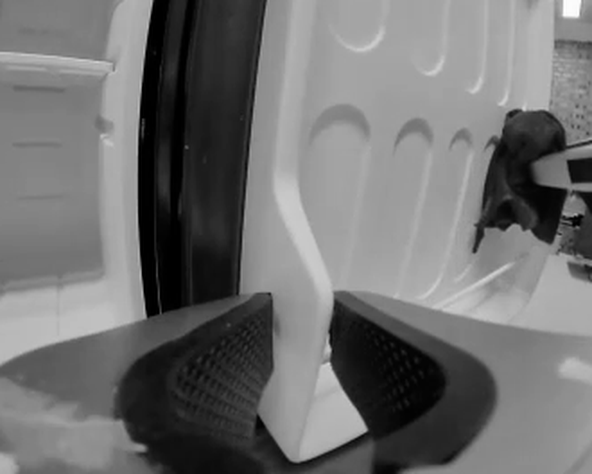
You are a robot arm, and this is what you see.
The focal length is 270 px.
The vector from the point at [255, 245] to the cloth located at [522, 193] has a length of 24.2 centimeters.
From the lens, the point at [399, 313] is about 9.6 centimeters away.
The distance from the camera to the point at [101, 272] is 27.2 centimeters.
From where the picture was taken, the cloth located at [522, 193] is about 20.4 centimeters away.
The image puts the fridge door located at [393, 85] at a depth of 13.3 centimeters.
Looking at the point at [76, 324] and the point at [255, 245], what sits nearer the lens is the point at [255, 245].
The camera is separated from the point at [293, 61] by 8.5 centimeters.
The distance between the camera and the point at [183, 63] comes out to 8.0 centimeters.
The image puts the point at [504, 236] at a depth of 27.7 centimeters.
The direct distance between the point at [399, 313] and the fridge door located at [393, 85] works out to 12.0 centimeters.
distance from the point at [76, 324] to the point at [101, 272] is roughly 7.5 centimeters
